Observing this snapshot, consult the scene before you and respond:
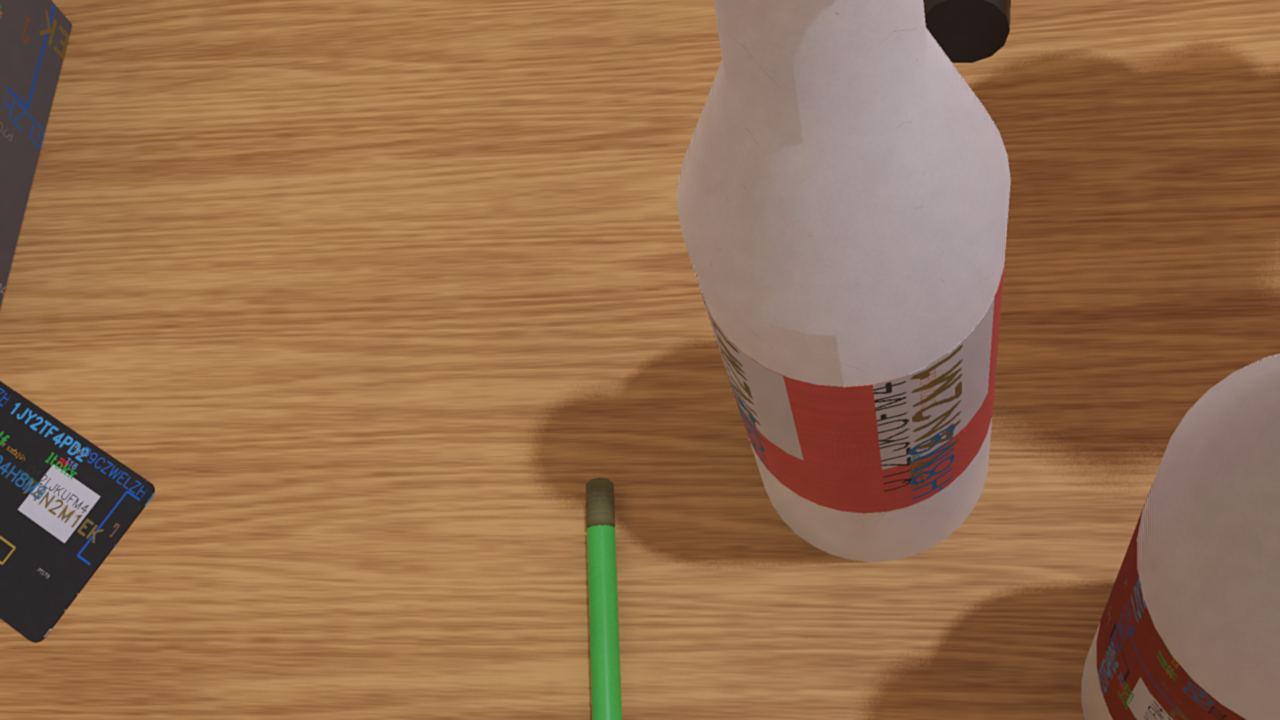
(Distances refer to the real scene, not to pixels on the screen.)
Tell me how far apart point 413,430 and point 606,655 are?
90 millimetres

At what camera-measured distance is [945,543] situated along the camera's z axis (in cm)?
37.8

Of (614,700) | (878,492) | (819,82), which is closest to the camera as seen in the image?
(819,82)

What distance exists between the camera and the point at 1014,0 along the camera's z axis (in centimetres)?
44.2

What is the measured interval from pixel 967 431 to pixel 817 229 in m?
0.10

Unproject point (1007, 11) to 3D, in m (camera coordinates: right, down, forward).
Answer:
(0.089, -0.085, 0.360)

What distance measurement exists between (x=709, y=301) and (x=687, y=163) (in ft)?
0.09

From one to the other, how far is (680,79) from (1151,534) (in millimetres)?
253

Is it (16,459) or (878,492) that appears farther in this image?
(16,459)

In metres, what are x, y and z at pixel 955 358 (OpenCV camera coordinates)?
(0.060, 0.000, 0.281)

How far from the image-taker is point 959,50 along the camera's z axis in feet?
1.21

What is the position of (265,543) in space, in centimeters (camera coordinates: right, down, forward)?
(-10.5, 5.1, 41.4)

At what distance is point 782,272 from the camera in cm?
24.9

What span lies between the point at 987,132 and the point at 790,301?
45mm

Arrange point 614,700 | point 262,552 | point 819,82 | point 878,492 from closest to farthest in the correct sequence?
point 819,82, point 878,492, point 614,700, point 262,552

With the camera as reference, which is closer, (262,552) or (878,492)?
(878,492)

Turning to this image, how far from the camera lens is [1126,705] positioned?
29.7cm

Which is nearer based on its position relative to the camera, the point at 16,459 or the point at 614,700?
the point at 614,700

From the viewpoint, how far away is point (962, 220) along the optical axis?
24.8 cm

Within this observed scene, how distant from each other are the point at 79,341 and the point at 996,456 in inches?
10.82

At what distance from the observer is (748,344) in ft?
0.91

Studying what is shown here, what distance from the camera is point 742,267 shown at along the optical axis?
0.26m

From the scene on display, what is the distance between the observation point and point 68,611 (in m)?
0.42
